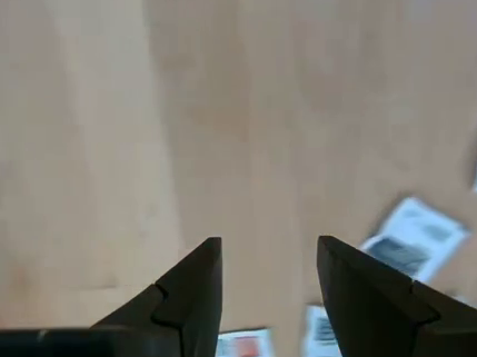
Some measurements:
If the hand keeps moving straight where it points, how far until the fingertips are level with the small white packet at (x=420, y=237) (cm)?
9.7 centimetres
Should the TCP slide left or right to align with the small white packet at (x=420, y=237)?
Right
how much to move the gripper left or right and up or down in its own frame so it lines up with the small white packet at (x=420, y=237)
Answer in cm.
Right: 10.2 centimetres, then down: 4.8 centimetres
